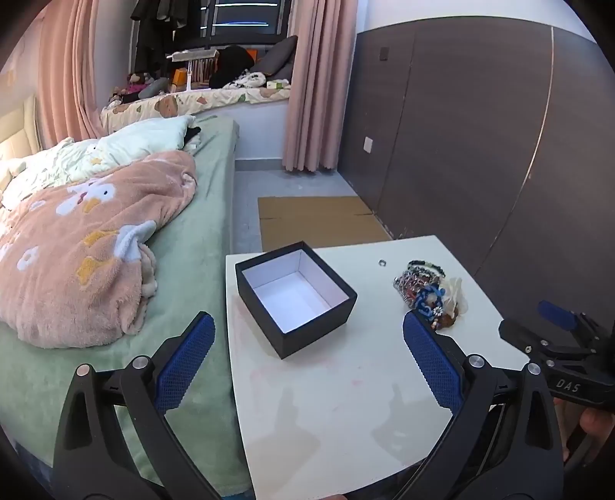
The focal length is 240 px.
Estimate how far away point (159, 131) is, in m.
0.674
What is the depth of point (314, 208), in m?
1.413
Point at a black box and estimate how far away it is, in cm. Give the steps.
Position in the image: (295, 297)
Endpoints: (272, 251), (323, 336)
Size in the image = √((323 - 272)² + (336 - 251)²) = 99 px
True size ≈ 13.0 cm
Depth = focal length × true size / size in the image = 240 × 13.0 / 99 = 31.5 cm
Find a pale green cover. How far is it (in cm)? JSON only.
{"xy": [188, 249], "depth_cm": 38.6}
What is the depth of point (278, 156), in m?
1.773
